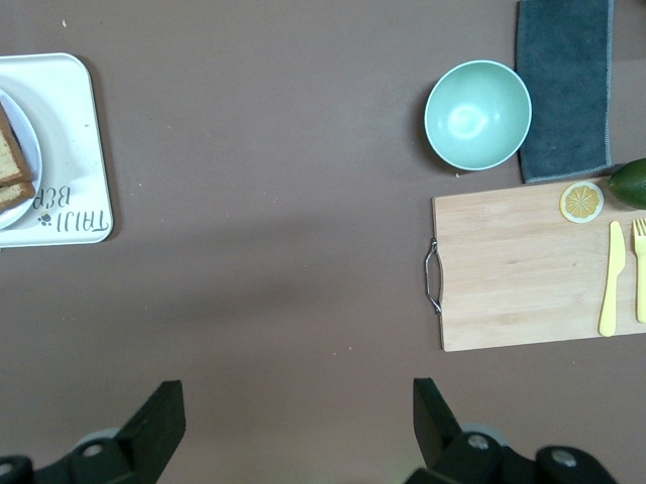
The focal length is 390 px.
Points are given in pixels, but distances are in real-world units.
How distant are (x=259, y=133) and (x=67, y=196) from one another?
0.30 meters

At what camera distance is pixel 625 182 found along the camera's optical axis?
49.1cm

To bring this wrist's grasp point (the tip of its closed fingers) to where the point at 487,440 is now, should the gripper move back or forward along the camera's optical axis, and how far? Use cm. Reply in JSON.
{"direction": "back", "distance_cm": 6.1}

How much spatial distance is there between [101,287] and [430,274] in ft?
1.65

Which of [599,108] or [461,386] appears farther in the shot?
[461,386]

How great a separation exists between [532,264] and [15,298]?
0.79 meters

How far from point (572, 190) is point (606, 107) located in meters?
0.12

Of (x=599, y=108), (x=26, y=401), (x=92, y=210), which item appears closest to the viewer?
(x=599, y=108)

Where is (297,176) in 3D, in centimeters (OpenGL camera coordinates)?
(-4.0, 9.6, -56.0)

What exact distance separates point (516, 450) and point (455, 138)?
505 millimetres

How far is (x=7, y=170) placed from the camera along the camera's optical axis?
1.706 ft

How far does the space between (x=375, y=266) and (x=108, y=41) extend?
49.1 centimetres

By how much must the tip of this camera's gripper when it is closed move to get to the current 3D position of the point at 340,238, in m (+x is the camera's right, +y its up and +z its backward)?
(0.033, 0.067, -0.411)

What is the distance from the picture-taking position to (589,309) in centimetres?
57.2

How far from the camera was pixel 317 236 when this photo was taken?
1.887 feet

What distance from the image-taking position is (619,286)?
0.56 m

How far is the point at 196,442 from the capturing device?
0.65m

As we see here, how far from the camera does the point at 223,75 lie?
1.762 ft

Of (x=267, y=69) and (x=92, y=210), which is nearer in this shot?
(x=267, y=69)

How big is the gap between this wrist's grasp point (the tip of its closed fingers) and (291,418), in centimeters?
52.2

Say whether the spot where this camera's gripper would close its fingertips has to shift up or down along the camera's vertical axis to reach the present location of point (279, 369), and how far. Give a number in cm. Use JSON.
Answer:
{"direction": "down", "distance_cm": 14.0}

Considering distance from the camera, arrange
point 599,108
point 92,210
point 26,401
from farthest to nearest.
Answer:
point 26,401 → point 92,210 → point 599,108

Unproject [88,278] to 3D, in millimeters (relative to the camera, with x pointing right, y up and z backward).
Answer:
(-367, -55, -600)

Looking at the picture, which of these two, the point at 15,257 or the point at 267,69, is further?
the point at 15,257

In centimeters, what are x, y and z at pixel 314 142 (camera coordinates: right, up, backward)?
(-1.5, 14.2, -55.0)

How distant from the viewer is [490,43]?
519 millimetres

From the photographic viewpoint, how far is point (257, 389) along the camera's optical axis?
625mm
